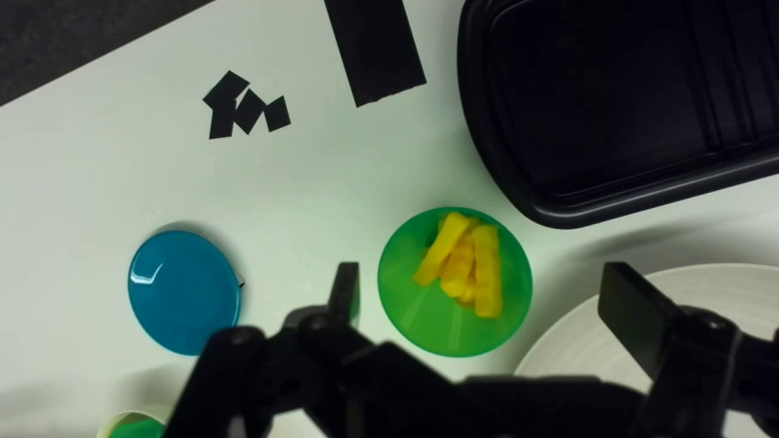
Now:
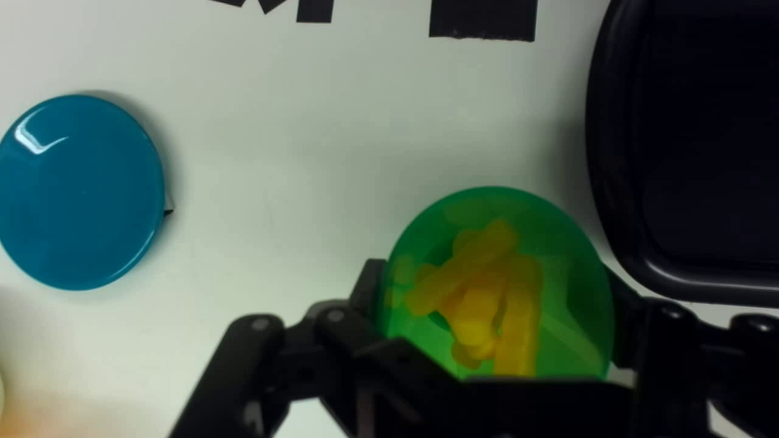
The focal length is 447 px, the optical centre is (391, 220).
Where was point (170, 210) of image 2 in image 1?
[243, 283]
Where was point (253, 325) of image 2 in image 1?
on the gripper
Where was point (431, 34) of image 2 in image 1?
[358, 105]
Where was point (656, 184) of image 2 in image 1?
[544, 147]
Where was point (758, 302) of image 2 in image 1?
[628, 207]
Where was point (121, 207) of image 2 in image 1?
[213, 293]
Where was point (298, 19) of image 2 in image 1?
[270, 129]
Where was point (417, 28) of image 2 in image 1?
[348, 105]
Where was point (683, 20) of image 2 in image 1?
[519, 27]
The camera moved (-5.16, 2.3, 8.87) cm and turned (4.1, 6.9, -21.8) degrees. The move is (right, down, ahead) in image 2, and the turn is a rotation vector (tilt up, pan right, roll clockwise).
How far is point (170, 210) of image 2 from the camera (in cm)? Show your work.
Match in image 1: (243, 283)
Lens distortion: small
Without the rotation = (243, 283) rotated by (-4.1, -6.9, 21.8) degrees = (160, 245)
Shift in y = 245 − 210 = 35 px
Pixels from centre = 245 − 220 = 25 px
Depth = (focal length × move down − pixels from centre × move ahead) ÷ shift = (447 × 2.3 − 25 × 8.87) ÷ 35 = (1028.1 − 221.75) ÷ 35 = 806.35 ÷ 35 = 23.0 cm
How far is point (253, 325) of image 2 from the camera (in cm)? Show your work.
Match in image 1: it moves with the camera, so can't triangulate
Estimated depth ≈ 11.2 cm
